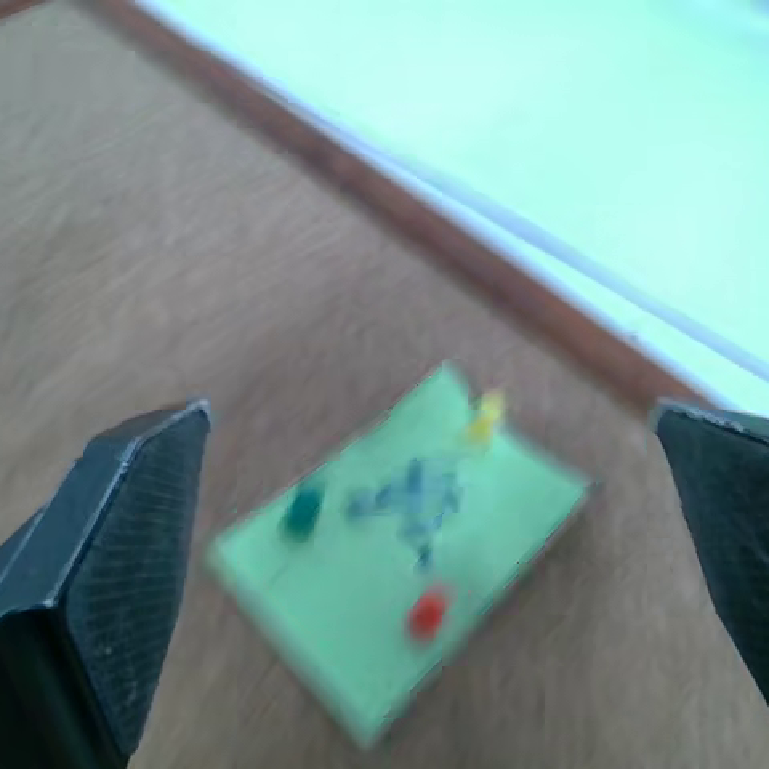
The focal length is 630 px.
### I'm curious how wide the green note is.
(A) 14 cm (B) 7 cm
(B) 7 cm

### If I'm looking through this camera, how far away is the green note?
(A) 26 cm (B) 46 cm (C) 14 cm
(C) 14 cm

